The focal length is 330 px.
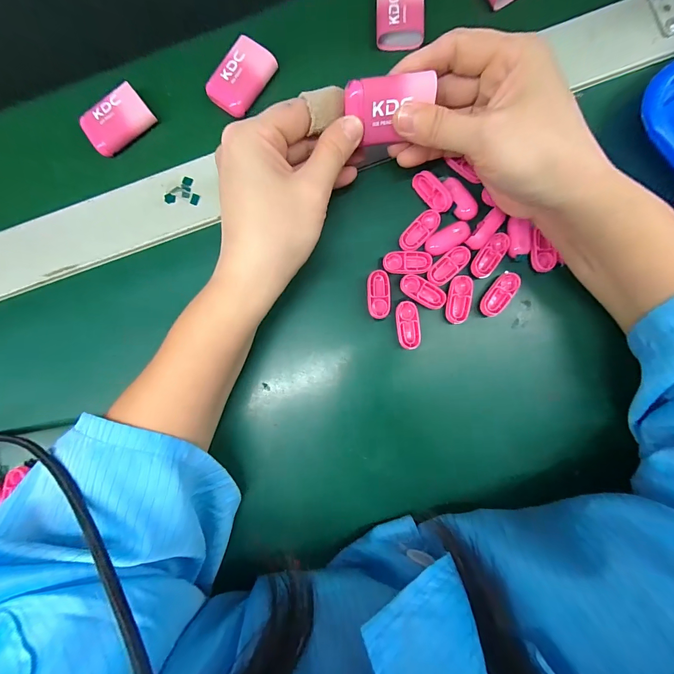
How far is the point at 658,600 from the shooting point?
13.3 cm

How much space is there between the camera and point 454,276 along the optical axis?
236 mm

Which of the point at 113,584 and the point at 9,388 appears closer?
the point at 113,584

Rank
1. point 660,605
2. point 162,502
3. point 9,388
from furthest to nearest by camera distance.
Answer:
point 9,388, point 162,502, point 660,605

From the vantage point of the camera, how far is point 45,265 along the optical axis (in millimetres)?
272

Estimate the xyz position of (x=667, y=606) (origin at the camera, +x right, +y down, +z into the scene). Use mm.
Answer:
(130, 106, 131)

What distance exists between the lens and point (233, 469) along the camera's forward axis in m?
0.25

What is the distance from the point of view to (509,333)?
24.3 centimetres

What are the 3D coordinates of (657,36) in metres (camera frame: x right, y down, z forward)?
(0.230, -0.216, 0.238)

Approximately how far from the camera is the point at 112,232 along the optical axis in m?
0.26

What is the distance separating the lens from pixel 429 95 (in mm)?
186

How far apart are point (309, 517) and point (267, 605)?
0.07 m

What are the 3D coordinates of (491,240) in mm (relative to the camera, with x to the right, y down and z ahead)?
(109, -68, 234)

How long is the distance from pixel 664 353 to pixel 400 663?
21.4cm

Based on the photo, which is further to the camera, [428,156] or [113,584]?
[428,156]

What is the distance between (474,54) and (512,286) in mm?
137

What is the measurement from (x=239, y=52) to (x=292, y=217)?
172 mm

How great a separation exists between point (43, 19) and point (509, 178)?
0.65 metres

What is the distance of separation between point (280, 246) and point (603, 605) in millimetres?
220

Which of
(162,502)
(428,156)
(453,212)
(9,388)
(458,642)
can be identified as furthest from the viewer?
(9,388)

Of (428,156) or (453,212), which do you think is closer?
(428,156)

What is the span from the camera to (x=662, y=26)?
23.7cm

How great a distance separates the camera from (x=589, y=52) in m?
0.24
